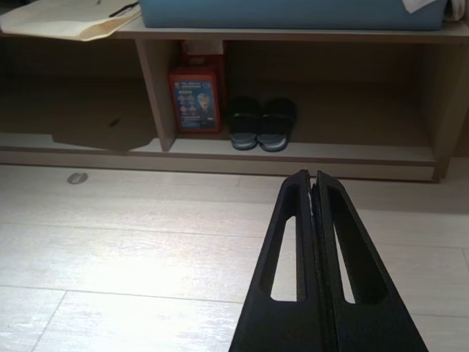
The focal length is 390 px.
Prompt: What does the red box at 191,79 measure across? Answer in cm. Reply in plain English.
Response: For the red box at 191,79, the width is 13.8 cm.

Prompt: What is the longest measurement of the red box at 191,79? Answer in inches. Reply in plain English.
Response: A ruler laid along the red box at 191,79 would read about 7.8 in.

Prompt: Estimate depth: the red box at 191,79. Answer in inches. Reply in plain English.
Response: The red box at 191,79 is at a depth of 44.5 in.

